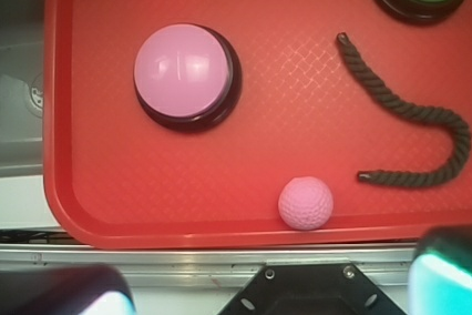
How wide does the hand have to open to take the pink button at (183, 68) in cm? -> 7.5 cm.
